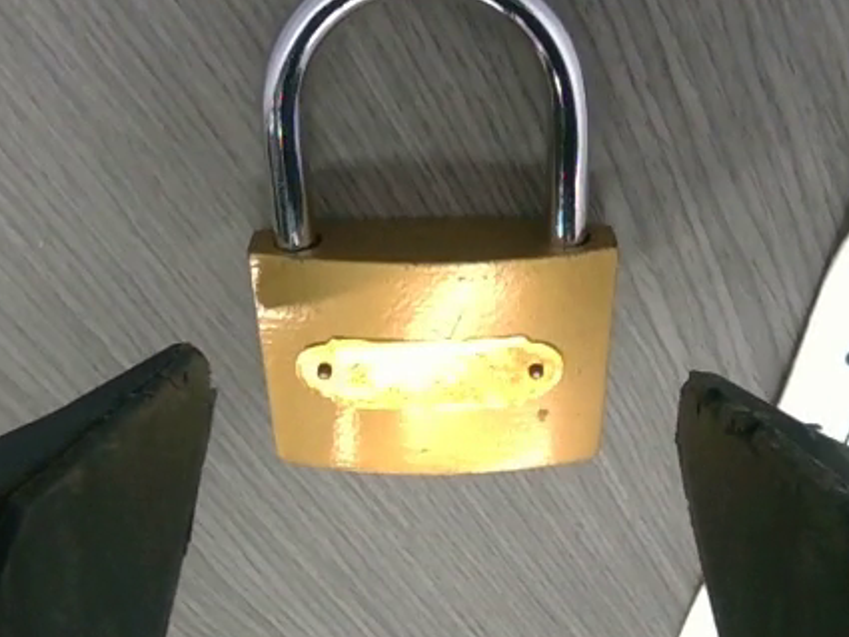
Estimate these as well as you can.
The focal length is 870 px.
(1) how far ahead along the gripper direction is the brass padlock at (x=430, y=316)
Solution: 1.2 centimetres
